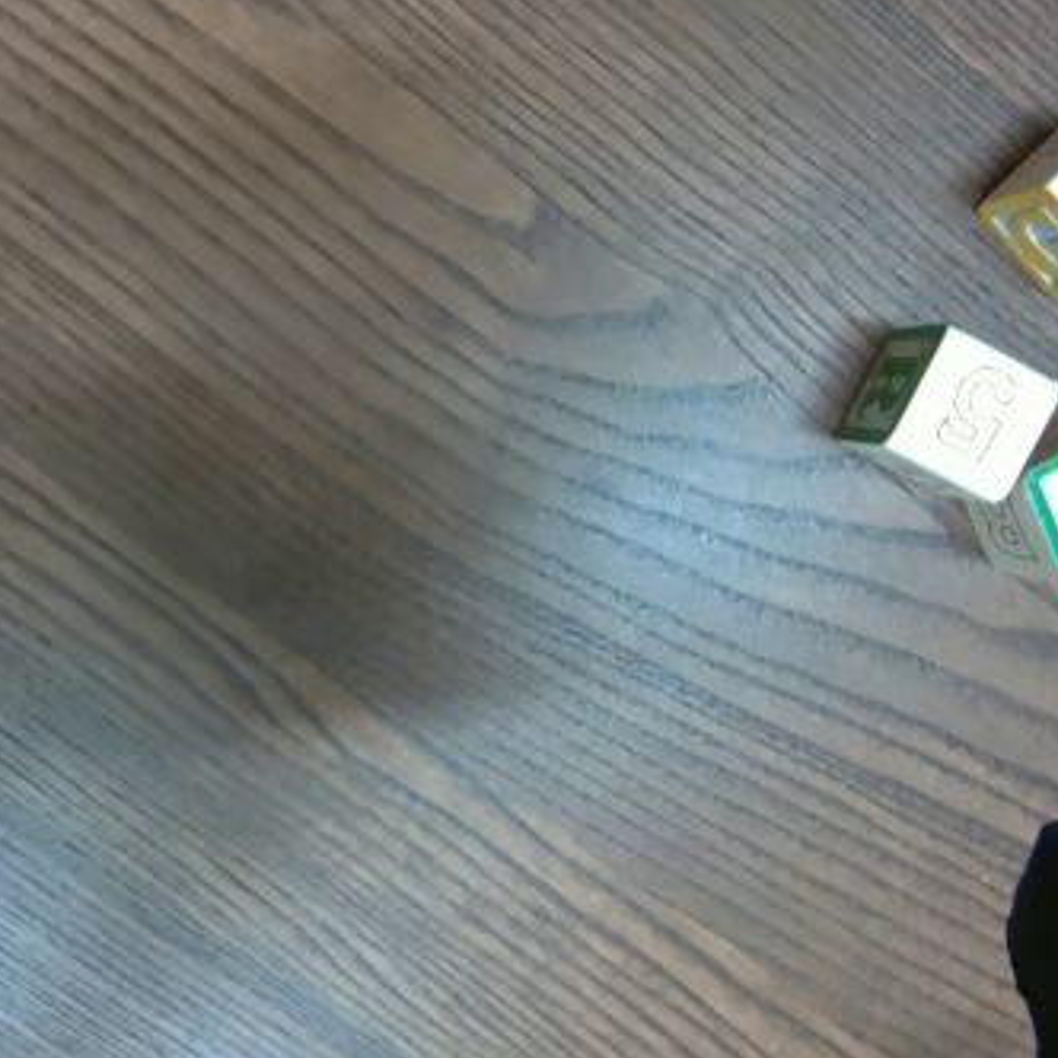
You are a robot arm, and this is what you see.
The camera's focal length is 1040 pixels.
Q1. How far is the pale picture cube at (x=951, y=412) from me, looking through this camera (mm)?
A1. about 225 mm

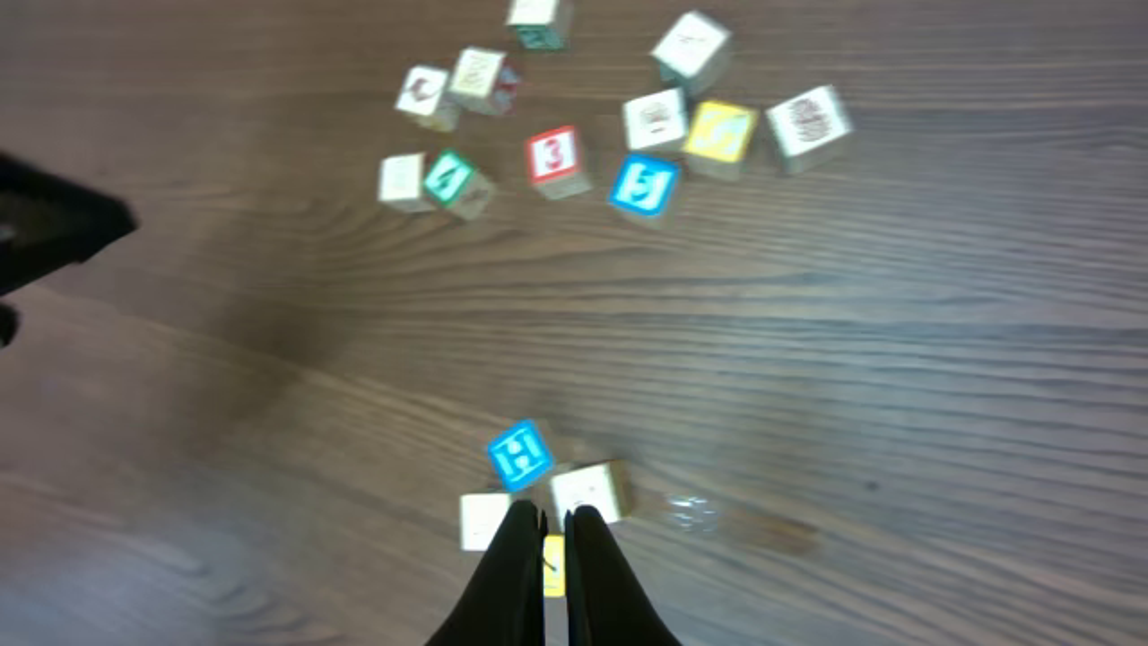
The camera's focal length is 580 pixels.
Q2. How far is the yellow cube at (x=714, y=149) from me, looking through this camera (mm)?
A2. about 308 mm

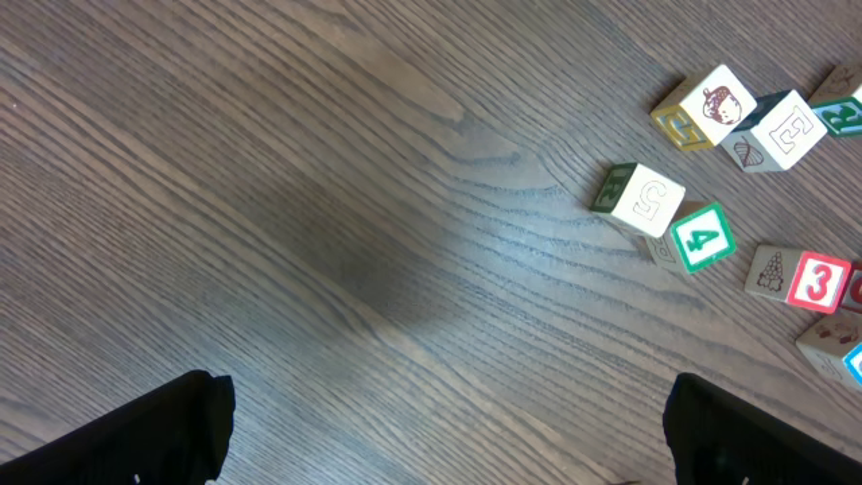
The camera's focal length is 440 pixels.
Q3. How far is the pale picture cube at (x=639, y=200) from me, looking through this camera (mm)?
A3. about 225 mm

